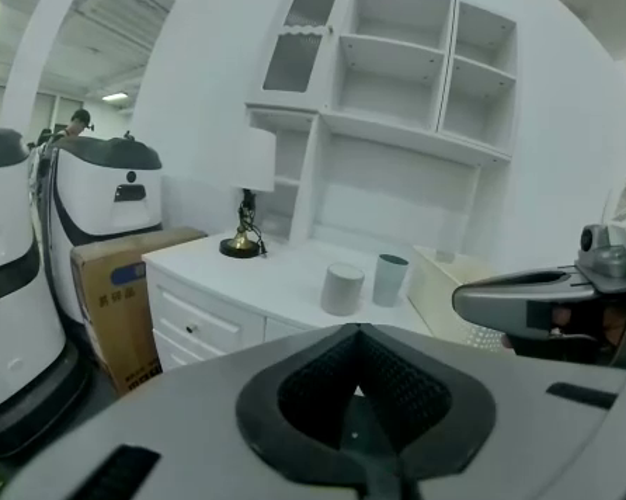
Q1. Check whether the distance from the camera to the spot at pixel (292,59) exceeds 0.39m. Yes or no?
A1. Yes.

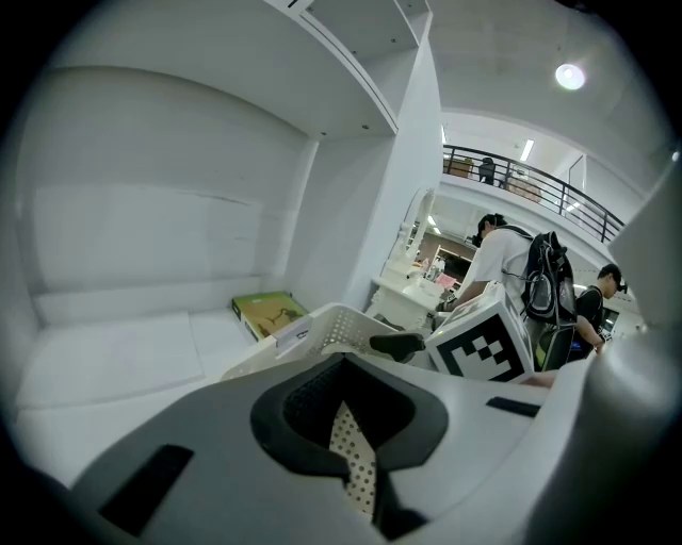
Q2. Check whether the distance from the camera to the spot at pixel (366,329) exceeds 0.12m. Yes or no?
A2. Yes.

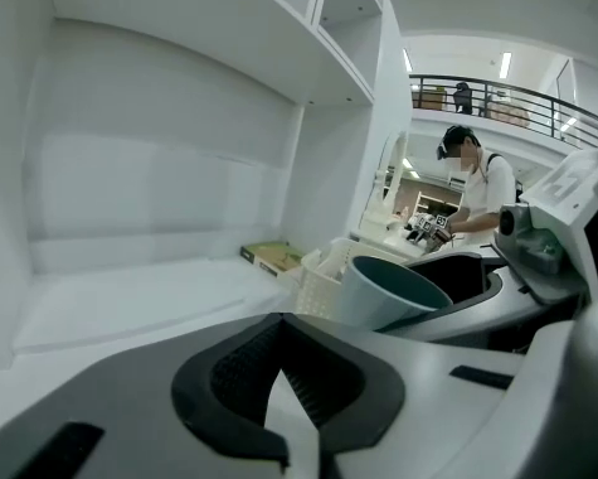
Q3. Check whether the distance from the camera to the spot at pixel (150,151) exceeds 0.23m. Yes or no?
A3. Yes.

